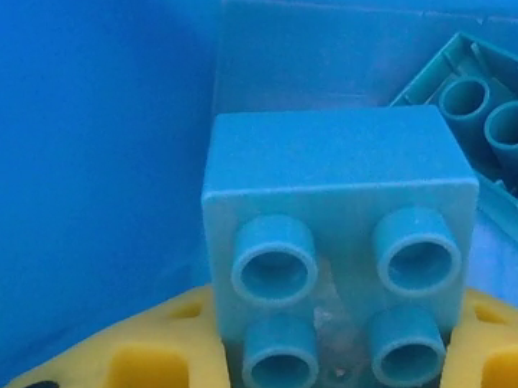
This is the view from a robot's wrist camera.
**Question:** Does the hand have to go higher or lower in its camera image to point at the light blue lego at <334, 201>?
**Answer:** Up.

**Question:** Is the blue container at <32, 130> less than 5 in away from the gripper tips or not? Reply YES or NO.
**Answer:** YES.

